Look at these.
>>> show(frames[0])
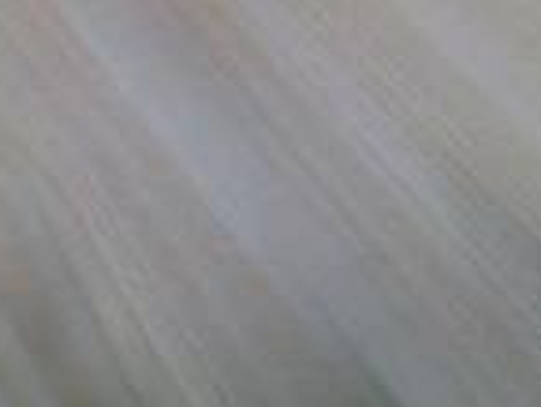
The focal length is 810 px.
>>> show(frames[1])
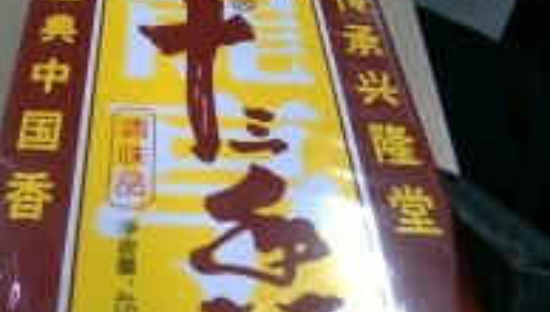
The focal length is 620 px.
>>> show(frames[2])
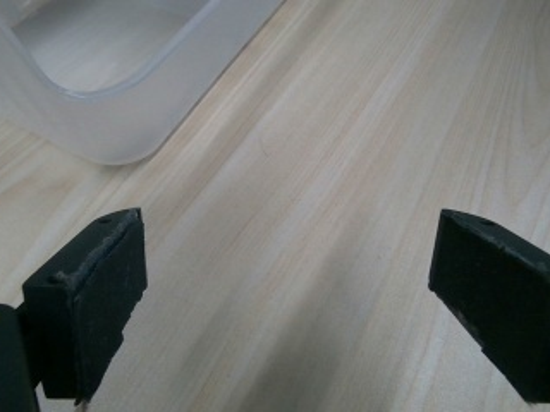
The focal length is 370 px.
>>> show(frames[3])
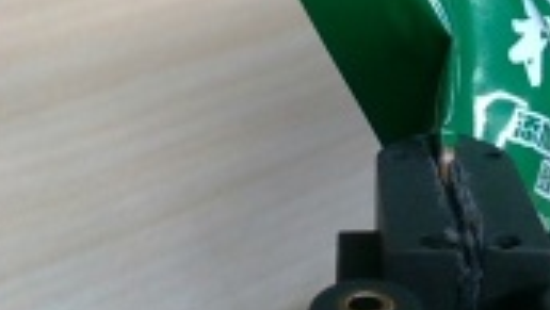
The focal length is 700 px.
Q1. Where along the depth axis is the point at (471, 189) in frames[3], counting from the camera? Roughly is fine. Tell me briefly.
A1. Around 4 inches.

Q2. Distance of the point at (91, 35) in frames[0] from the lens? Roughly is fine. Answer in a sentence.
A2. Its depth is about 6 inches.

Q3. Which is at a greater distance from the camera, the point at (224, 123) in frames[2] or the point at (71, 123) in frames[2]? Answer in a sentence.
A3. The farther one is the point at (224, 123) in frames[2].

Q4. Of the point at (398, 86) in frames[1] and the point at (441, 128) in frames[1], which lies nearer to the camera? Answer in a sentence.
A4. That's the point at (398, 86) in frames[1].

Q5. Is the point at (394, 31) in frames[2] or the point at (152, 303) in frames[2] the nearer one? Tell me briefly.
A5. the point at (152, 303) in frames[2]

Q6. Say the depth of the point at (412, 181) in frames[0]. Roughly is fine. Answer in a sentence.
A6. It's about 6 inches away.

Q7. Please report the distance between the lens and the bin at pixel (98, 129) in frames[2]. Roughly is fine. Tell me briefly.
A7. 5 inches.

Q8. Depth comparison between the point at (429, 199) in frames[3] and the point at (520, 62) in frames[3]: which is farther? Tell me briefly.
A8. Looks like the point at (520, 62) in frames[3].

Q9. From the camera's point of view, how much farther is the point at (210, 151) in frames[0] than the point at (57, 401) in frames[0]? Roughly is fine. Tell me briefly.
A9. About 1 inch.

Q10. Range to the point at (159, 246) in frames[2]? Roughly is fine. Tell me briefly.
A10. Around 6 inches.

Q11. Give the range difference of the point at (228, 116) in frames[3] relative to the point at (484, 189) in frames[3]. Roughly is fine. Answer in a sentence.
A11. It's 6 inches deeper.

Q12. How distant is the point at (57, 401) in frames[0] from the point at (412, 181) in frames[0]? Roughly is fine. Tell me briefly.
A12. Just about 3 inches.

